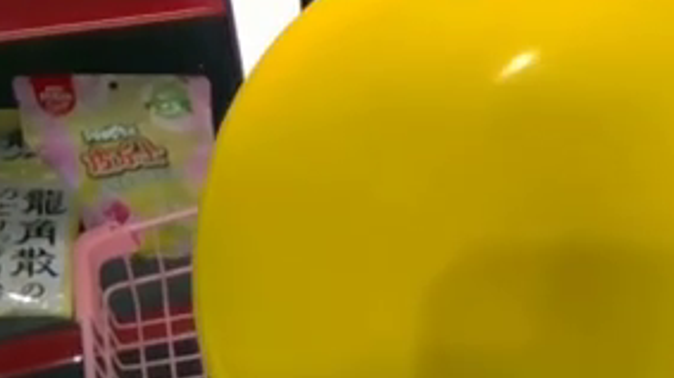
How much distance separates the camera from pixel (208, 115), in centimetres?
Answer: 74.7
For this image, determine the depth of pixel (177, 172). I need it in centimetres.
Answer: 78.1
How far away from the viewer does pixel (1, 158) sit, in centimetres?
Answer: 90.3
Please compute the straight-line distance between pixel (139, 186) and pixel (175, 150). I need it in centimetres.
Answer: 5.6
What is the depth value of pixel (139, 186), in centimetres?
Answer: 78.9
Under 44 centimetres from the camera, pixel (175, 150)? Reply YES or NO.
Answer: NO.
